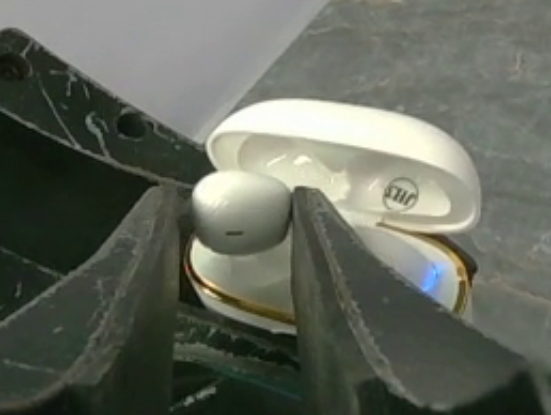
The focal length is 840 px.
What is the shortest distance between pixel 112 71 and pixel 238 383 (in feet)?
1.849

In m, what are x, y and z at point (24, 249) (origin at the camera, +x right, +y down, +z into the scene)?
(-0.054, 0.009, 0.181)

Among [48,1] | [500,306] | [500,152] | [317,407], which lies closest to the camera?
[317,407]

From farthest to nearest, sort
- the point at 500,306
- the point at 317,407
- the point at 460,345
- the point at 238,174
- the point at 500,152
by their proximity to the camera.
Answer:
the point at 500,152 → the point at 500,306 → the point at 238,174 → the point at 317,407 → the point at 460,345

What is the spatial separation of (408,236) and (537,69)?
420 mm

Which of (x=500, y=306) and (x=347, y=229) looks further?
(x=500, y=306)

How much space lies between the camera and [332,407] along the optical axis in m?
0.091

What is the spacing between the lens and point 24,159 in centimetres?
19.2

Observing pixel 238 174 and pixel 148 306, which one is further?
pixel 238 174

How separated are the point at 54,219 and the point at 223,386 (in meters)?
0.056

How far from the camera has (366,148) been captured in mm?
148

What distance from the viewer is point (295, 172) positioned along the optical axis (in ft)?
0.529

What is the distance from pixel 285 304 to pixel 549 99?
401mm

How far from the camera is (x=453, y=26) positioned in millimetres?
599

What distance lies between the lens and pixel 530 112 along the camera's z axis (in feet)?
1.705

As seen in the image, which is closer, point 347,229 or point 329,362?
point 329,362

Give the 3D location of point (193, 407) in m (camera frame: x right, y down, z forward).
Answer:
(-0.017, 0.039, 0.174)

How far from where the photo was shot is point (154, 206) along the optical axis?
0.134 metres

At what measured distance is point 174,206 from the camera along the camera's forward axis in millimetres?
137

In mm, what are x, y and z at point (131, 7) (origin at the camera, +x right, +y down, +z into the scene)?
(-120, -166, 677)

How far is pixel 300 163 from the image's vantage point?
0.523 feet

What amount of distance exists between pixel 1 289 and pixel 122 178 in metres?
0.035

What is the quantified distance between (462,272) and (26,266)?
89 mm
